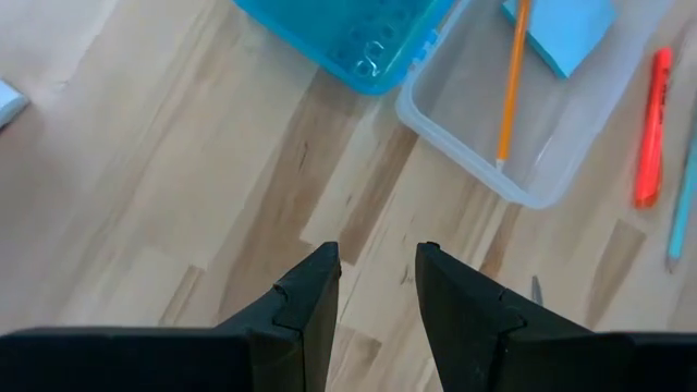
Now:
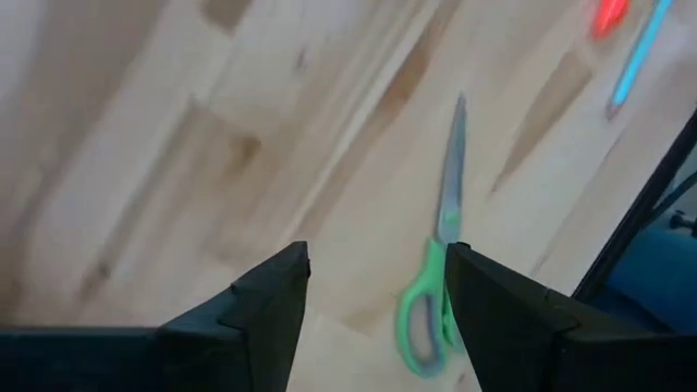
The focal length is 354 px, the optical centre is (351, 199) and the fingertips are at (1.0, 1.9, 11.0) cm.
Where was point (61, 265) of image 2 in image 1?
out of view
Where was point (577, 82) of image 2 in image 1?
[634, 241]
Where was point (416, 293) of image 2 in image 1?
out of view
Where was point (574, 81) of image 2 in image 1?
[631, 241]
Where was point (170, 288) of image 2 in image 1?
out of view
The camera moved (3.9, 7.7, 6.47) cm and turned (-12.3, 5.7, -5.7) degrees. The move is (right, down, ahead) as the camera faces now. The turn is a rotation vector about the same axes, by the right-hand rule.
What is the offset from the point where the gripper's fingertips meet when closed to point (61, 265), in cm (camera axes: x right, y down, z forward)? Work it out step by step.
In image 1: out of view, so can't triangulate
Estimated depth ~ 18.5 cm
Right of the camera ~ -15.3 cm
Down from the camera ~ 3.5 cm
Offset = (right, down, depth) - fingertips = (-15.3, 3.5, 18.5) - (1.0, 1.9, 11.0) = (-16.3, 1.6, 7.5) cm
If I closed now, would that point be between the fingertips? no
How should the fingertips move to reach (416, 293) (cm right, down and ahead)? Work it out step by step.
In image 1: out of view, so can't triangulate
Estimated depth ~ 24.7 cm
Right of the camera = (x - centre x) * depth / focal length = (416 - 351) * 24.7 / 354 = 4.5 cm
Down from the camera = (y - centre y) * depth / focal length = (293 - 199) * 24.7 / 354 = 6.6 cm
Offset = (right, down, depth) - fingertips = (4.5, 6.6, 24.7) - (1.0, 1.9, 11.0) = (3.5, 4.7, 13.7) cm
If I closed now, would that point be between the fingertips? no
